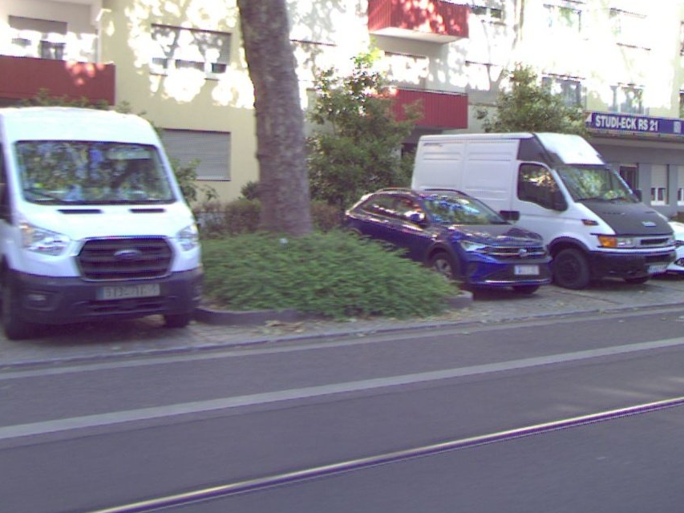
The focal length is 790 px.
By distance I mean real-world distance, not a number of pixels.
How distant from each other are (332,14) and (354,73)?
12.7ft

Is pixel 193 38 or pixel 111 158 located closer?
pixel 111 158

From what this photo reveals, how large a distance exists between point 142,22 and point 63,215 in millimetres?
14381

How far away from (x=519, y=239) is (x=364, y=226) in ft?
9.36

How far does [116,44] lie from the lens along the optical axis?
66.2ft

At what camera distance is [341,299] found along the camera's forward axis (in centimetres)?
965

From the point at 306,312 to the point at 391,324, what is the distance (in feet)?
3.29

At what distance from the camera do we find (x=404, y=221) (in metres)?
12.6

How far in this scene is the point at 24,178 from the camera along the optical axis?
916 centimetres

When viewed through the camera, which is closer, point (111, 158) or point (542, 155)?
point (111, 158)

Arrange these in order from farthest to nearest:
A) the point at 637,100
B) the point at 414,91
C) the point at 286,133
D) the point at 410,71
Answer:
1. the point at 637,100
2. the point at 410,71
3. the point at 414,91
4. the point at 286,133

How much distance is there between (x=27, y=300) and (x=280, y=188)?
4.30 m

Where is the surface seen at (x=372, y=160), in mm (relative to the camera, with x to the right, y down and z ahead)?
(806, -2475, 21054)

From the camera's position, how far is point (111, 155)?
969 centimetres

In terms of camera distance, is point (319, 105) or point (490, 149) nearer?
point (490, 149)

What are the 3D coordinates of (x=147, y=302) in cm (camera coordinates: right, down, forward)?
(-190, 43, 765)

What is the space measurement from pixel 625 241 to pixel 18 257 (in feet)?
30.3

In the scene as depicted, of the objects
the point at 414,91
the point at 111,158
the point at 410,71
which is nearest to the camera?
the point at 111,158

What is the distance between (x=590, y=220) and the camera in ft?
42.0

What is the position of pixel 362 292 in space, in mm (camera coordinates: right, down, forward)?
(237, 417, 9797)

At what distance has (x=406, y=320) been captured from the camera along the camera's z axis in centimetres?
961

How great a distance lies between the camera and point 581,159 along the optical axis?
13.8 meters

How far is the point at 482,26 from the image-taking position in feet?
89.6
